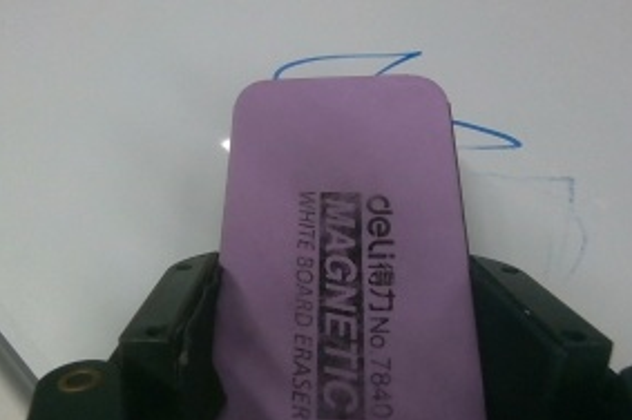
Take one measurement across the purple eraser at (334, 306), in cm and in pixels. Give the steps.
Physical span ≈ 4.3 cm
Opposite edges: (219, 306), (470, 306)
Span in pixels = 470 − 219 = 251 px
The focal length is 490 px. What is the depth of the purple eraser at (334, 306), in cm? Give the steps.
Depth = focal length × physical span ÷ span in pixels = 490 × 4.3 ÷ 251 = 8.4 cm
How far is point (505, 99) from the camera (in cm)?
15.0
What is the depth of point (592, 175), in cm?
13.9
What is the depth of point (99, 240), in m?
0.13
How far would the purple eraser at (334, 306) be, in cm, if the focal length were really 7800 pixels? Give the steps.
Depth = focal length × physical span ÷ span in pixels = 7800 × 4.3 ÷ 251 = 133.6 cm
